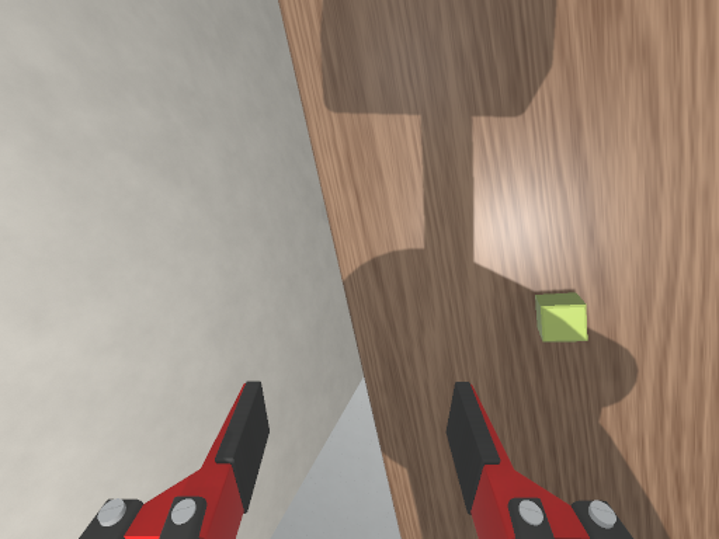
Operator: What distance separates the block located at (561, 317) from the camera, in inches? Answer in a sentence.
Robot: The block located at (561, 317) has a depth from the camera of 5.7 inches.
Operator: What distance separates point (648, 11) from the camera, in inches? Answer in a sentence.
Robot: Point (648, 11) has a depth from the camera of 4.9 inches.
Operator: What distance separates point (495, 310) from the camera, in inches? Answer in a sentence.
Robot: Point (495, 310) has a depth from the camera of 6.8 inches.
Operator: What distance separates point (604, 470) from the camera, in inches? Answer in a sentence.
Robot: Point (604, 470) has a depth from the camera of 6.9 inches.
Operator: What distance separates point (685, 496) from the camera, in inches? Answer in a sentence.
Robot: Point (685, 496) has a depth from the camera of 6.5 inches.
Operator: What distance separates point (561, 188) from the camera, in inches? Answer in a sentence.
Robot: Point (561, 188) has a depth from the camera of 5.8 inches.
